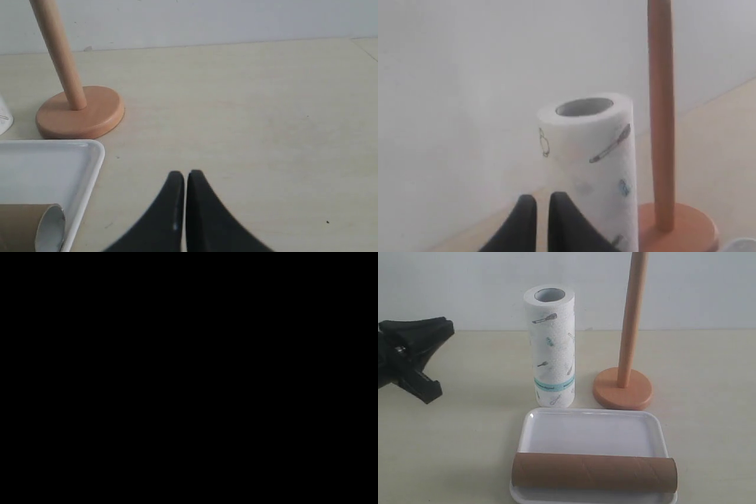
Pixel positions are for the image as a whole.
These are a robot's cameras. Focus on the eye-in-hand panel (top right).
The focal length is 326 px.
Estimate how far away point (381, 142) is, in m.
0.45
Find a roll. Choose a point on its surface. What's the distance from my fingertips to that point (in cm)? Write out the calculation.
Where the fingertips would meet: at (546, 232), depth ≈ 12.0 cm
Roll: at (596, 152), depth ≈ 23.9 cm
Ahead = object depth − fingertip depth = 23.9 − 12.0 = 11.9 cm
Right of the fingertips ≈ 3.8 cm
Down from the fingertips ≈ -2.6 cm
Distance = √(ahead² + right² + down²) = √(11.9² + 3.8² + (-2.6)²) = 12.8 cm
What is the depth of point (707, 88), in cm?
91.3
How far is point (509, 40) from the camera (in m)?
0.52
